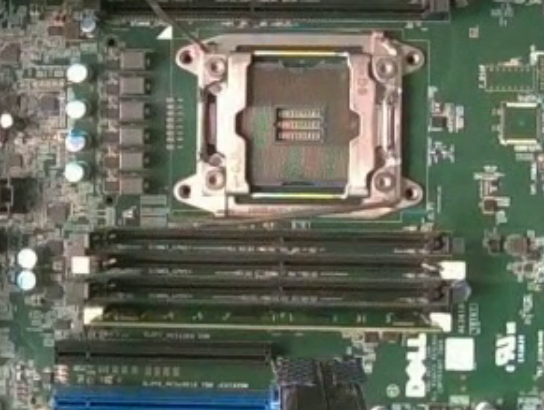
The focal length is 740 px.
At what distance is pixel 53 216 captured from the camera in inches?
12.26

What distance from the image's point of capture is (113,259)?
30.9cm

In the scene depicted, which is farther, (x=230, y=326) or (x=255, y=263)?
(x=255, y=263)

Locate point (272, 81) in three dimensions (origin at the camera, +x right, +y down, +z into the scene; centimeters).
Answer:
(0.0, -5.2, 30.5)

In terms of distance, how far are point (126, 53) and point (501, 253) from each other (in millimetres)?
177

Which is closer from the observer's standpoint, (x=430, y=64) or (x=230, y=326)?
(x=230, y=326)

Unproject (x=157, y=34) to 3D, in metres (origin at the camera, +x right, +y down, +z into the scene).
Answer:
(-0.048, -0.072, 0.307)

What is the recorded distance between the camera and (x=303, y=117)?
12.01 inches

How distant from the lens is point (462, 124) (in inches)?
12.07

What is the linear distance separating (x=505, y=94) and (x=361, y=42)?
0.064m

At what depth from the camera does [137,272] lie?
311 mm

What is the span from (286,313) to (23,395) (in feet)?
0.387

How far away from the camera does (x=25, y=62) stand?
0.310 metres

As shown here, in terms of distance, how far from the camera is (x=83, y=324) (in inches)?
12.42

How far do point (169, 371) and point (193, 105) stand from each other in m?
0.113

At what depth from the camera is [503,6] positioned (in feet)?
0.996
